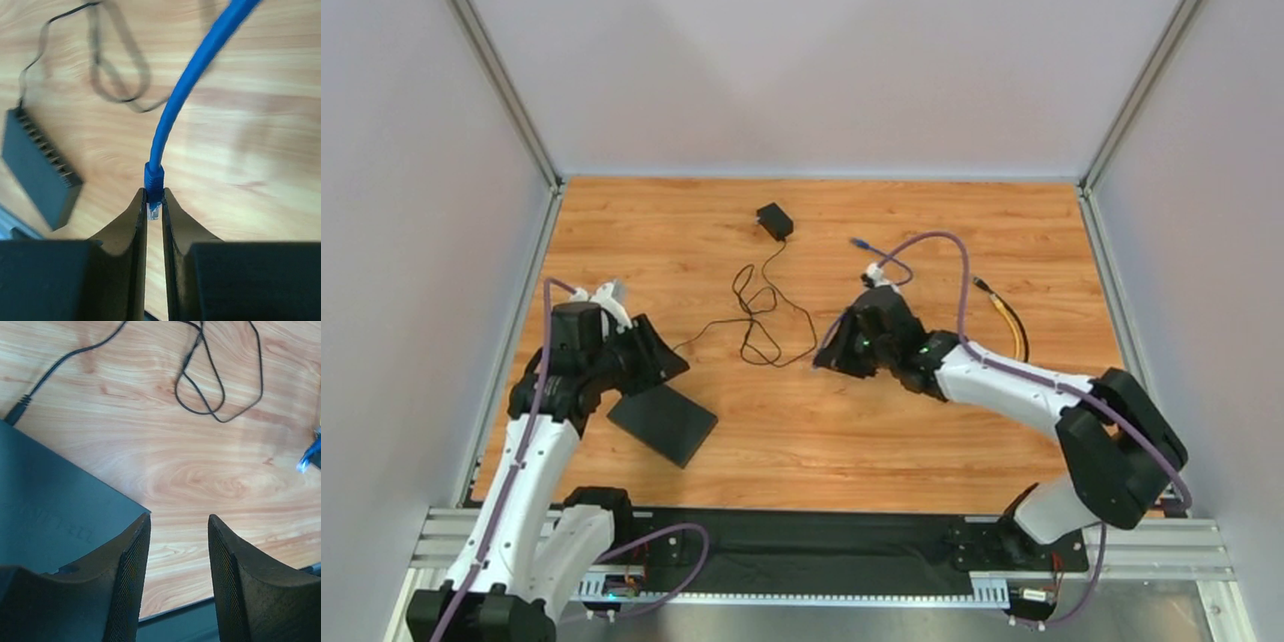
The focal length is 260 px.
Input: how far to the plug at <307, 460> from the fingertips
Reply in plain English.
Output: Measured at the fingertips, my distance to the plug at <307, 460> is 21.7 centimeters.
